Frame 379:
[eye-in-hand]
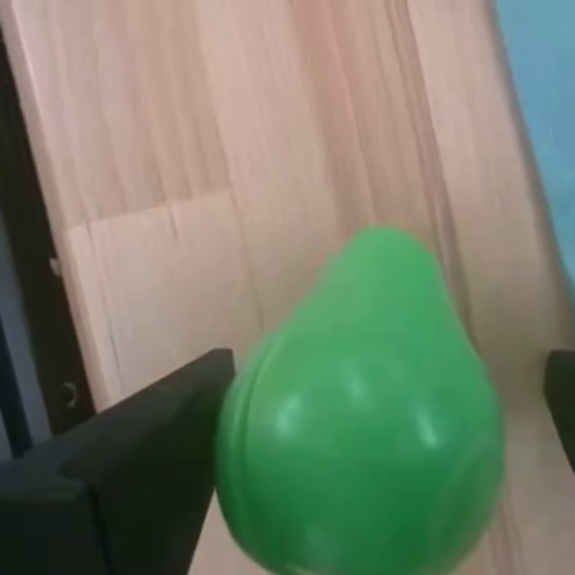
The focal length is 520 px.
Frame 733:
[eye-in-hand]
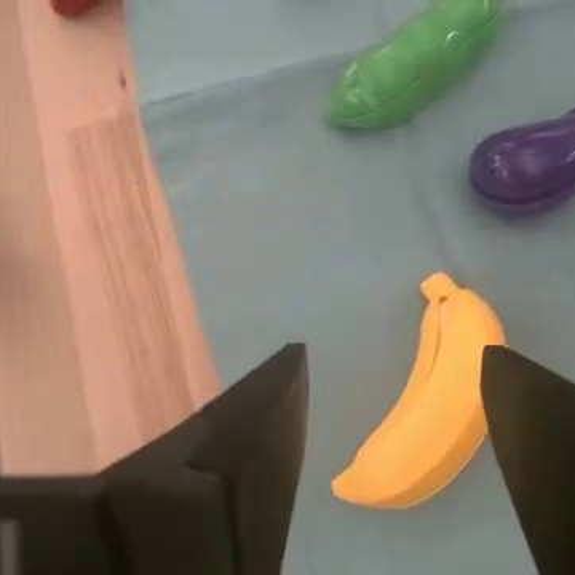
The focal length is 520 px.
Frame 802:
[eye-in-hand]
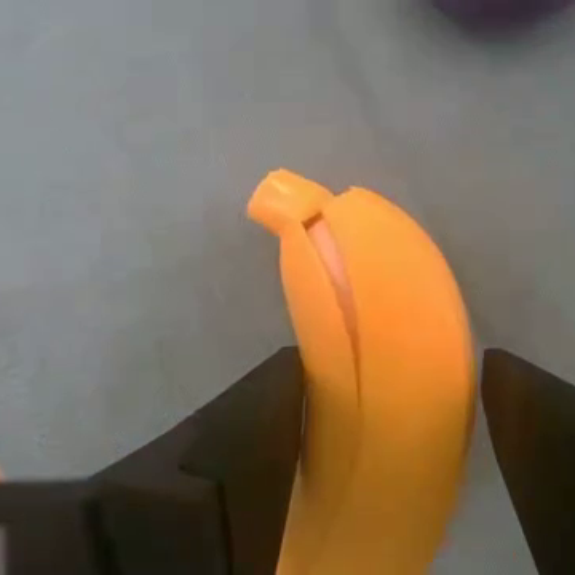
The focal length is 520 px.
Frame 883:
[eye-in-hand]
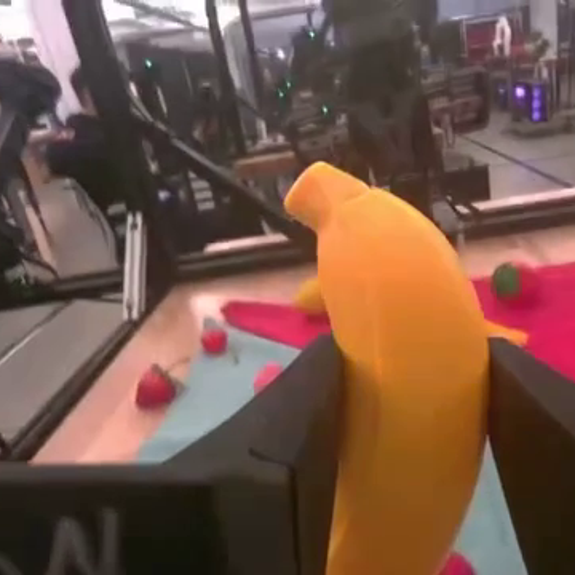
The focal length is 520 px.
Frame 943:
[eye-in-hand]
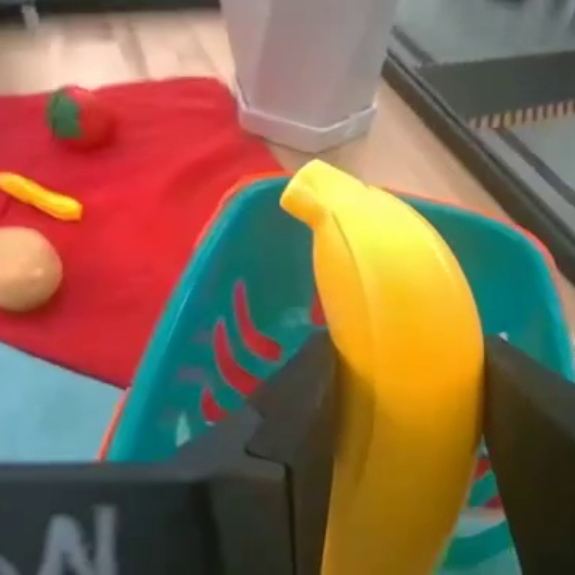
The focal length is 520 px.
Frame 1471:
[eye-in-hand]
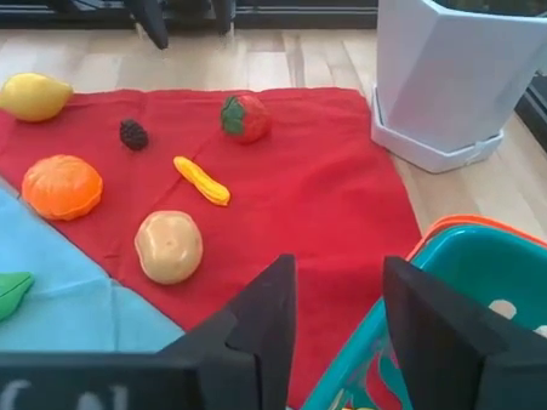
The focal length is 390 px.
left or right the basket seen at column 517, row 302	right
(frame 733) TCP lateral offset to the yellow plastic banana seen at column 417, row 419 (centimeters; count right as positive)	1.2
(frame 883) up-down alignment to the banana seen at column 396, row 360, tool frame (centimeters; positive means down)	-1.1
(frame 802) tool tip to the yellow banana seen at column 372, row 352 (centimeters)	1.6
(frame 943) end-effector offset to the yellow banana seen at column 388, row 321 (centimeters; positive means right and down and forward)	[-0.4, -1.6, -1.0]
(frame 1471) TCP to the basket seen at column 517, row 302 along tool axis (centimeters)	9.2
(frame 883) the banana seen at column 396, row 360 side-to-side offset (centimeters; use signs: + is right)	-0.3
